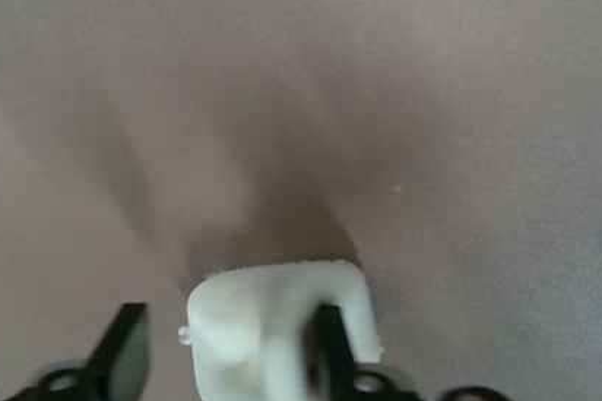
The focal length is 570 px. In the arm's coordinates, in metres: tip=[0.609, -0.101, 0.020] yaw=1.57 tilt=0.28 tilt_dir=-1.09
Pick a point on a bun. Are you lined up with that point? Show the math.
Bun: at (275, 347)
Going straight down, the gripper lands at: (229, 356)
Offset right in the image ≈ 0.017 m
Offset up in the image ≈ 0.014 m
Image right, in the arm's axes = (cos(yaw), sin(yaw)) = (cos(1.57), sin(1.57)) = (0.001, 1.000)
Image up, in the arm's axes = (-sin(yaw), cos(yaw)) = (-1.000, 0.001)
Move = offset right * image right + offset up * image up = 0.017 * (0.001, 1.000) + 0.014 * (-1.000, 0.001) = (-0.014, 0.017) m
Target = tip + move = (0.609, -0.101) + (-0.014, 0.017) = (0.595, -0.084) m
Distance to move = sqrt((-0.014)^2 + 0.017^2) = 0.022 m
Lined up (within 0.02 m)? 0.022 >= 0.02, so no
